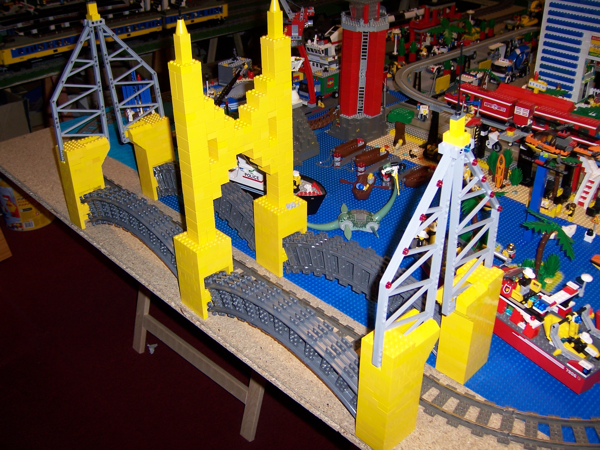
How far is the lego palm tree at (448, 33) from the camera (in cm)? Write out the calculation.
Edges: (431, 28), (450, 44)
True size ≈ 9.0 cm
Size in the image = √((450 − 431)² + (44 − 28)²) = 25 px
Focal length ≈ 620 px
Distance from the camera = focal length × true size ÷ size in the image = 620 × 9.0 ÷ 25 = 223.2 cm
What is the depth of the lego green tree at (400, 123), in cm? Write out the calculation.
Edges: (406, 108), (394, 146)
True size ≈ 9.8 cm
Size in the image = √((406 − 394)² + (146 − 108)²) = 40 px
Distance from the camera = focal length × true size ÷ size in the image = 620 × 9.8 ÷ 40 = 151.9 cm
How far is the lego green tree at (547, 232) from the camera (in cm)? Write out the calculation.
Edges: (527, 208), (573, 259)
True size ≈ 11.7 cm
Size in the image = √((573 − 527)² + (259 − 208)²) = 69 px
Distance from the camera = focal length × true size ÷ size in the image = 620 × 11.7 ÷ 69 = 105.1 cm
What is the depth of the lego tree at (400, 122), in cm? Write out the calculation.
Edges: (405, 108), (394, 146)
True size ≈ 9.7 cm
Size in the image = √((405 − 394)² + (146 − 108)²) = 40 px
Distance from the camera = focal length × true size ÷ size in the image = 620 × 9.7 ÷ 40 = 150.3 cm
